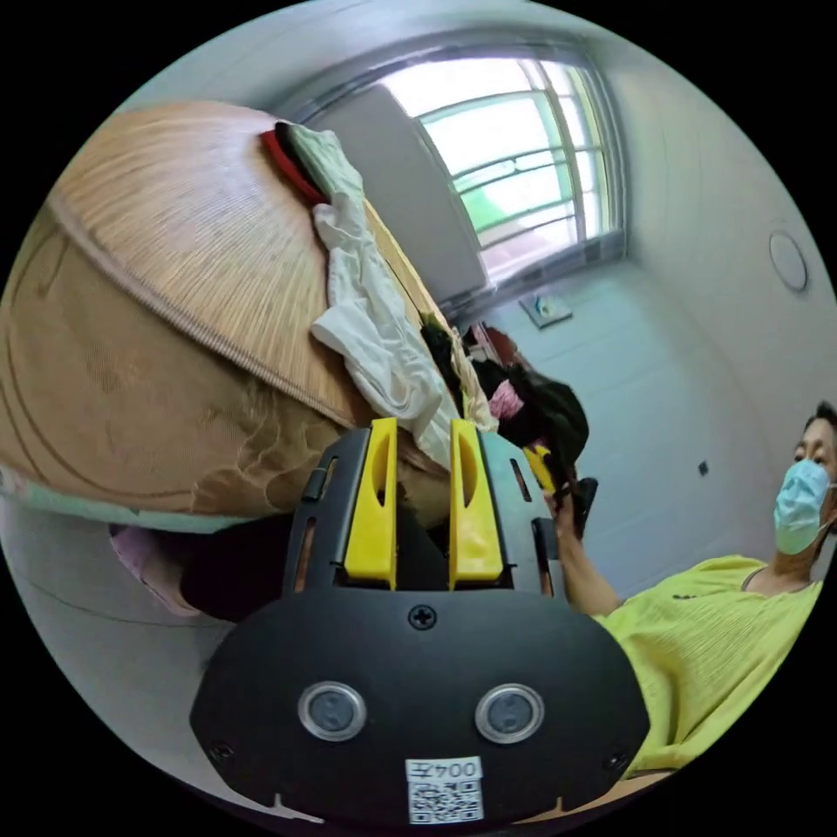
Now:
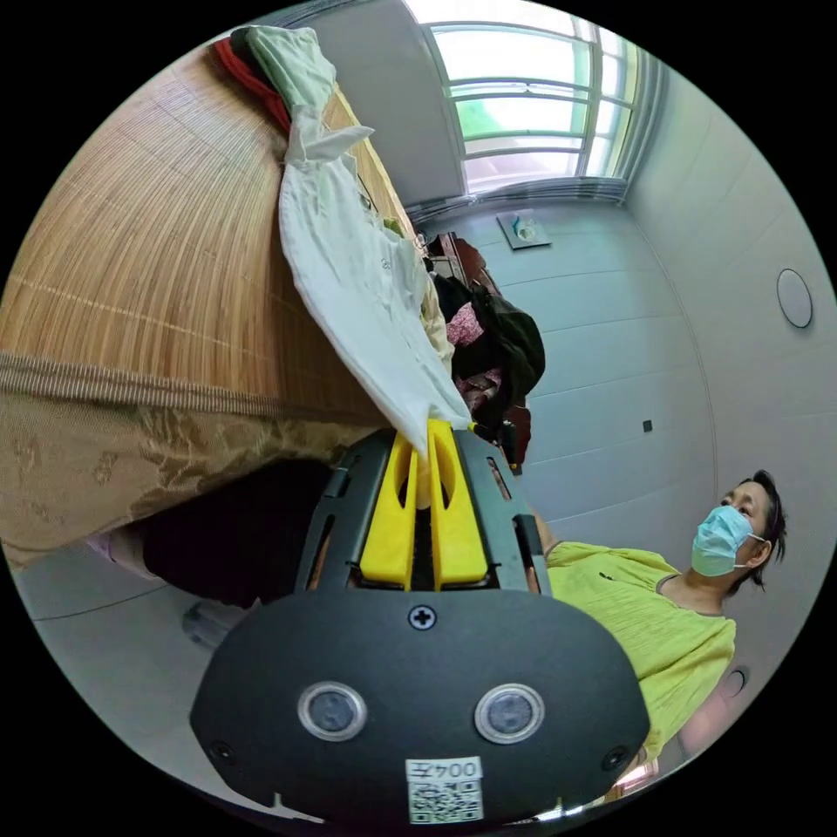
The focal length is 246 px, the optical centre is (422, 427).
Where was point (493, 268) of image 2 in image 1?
[525, 349]
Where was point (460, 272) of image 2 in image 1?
[495, 356]
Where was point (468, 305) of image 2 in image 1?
[506, 382]
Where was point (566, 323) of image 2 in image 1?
[602, 386]
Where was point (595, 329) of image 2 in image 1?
[631, 385]
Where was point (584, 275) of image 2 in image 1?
[609, 335]
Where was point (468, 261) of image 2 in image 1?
[501, 346]
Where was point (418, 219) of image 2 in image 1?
[450, 314]
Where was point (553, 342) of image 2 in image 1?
[594, 409]
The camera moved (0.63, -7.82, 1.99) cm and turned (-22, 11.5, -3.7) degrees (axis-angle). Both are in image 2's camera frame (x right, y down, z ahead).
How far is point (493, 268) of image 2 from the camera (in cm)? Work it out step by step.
Same point in image 1: (525, 349)
Lens distortion: too large to triangulate
Estimated depth: about 220.4 cm
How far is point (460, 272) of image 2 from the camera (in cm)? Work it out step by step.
Same point in image 1: (495, 356)
Lens distortion: too large to triangulate
Estimated depth: about 212.1 cm
